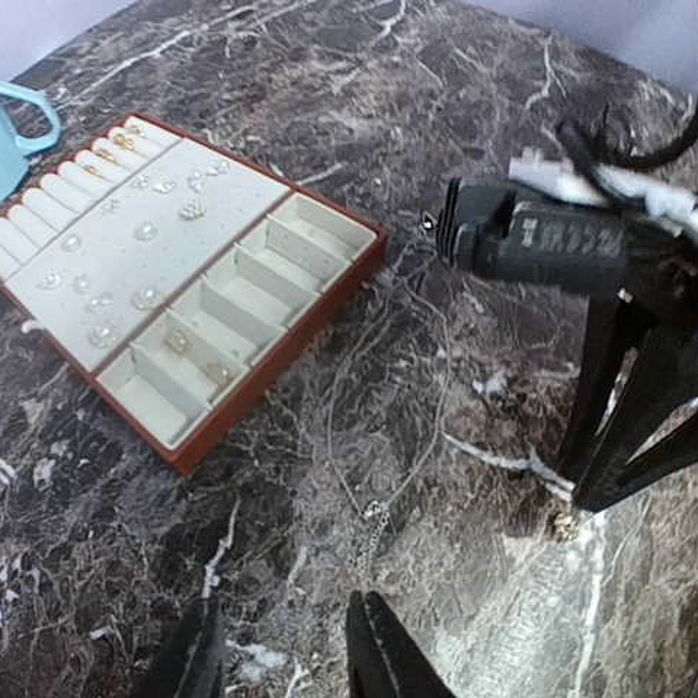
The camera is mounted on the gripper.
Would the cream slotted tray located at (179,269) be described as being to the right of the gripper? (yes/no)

No.

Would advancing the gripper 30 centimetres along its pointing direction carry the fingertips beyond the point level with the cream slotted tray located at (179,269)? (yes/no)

Yes.

